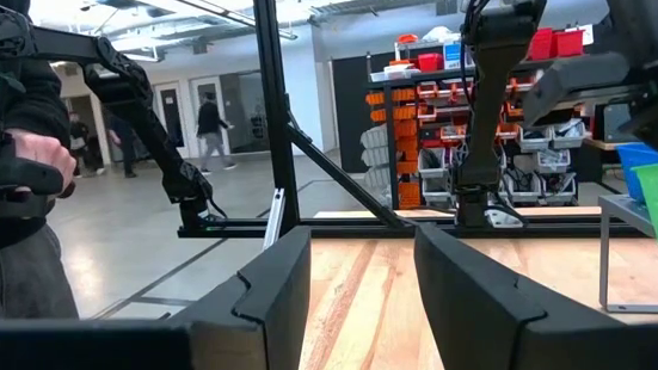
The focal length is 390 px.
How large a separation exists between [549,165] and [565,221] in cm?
151.7

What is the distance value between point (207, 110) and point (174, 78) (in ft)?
2.059

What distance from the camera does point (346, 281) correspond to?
0.599 meters

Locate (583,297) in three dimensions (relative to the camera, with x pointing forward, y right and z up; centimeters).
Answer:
(48.5, 31.5, -14.0)

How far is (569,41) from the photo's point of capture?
194.8 centimetres

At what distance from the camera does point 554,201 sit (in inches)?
81.23

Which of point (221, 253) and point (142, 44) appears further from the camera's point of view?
point (142, 44)

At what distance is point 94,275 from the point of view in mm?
2772

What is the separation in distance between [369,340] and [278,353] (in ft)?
1.333

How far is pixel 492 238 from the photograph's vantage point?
69.9 centimetres

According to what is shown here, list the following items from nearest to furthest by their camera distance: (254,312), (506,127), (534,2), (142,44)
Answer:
1. (254,312)
2. (534,2)
3. (506,127)
4. (142,44)

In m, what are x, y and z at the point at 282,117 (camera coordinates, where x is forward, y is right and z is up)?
(0.759, -0.091, 0.133)

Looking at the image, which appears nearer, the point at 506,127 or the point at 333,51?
the point at 506,127

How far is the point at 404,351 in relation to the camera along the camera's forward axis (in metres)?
0.419

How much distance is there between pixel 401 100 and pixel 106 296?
2.303 meters

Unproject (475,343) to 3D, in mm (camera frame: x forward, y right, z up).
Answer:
(73, 27, -29)

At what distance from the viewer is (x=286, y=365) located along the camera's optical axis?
0.245 ft

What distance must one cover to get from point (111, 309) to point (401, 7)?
4614 mm

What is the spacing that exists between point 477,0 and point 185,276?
2691mm

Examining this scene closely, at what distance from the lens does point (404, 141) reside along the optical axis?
2710 mm

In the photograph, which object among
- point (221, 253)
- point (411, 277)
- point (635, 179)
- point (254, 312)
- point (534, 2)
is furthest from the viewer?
point (221, 253)

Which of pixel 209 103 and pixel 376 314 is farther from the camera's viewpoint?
pixel 209 103

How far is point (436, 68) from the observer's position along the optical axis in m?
2.278
